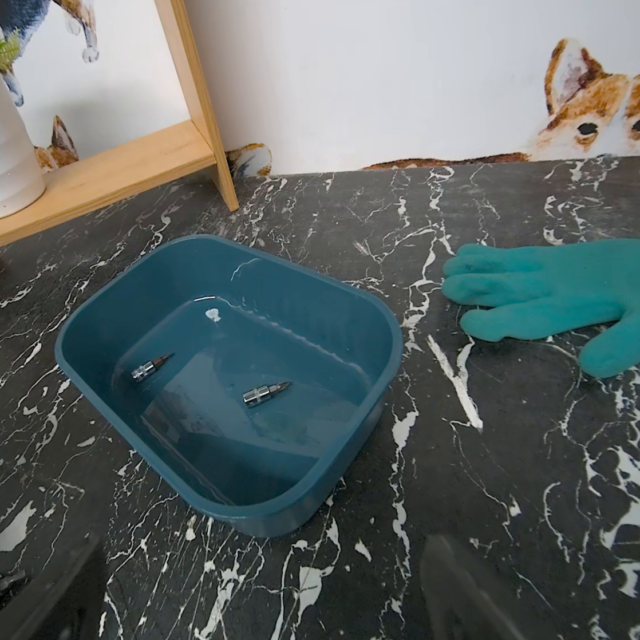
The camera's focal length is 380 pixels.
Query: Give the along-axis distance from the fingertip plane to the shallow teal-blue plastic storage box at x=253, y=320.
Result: 263 mm
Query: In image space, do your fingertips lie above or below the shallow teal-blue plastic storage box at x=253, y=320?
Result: below
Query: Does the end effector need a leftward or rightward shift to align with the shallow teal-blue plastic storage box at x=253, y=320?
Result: left
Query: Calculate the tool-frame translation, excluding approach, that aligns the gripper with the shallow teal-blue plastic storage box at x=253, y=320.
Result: left: 14 mm and down: 60 mm
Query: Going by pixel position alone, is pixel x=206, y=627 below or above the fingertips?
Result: below
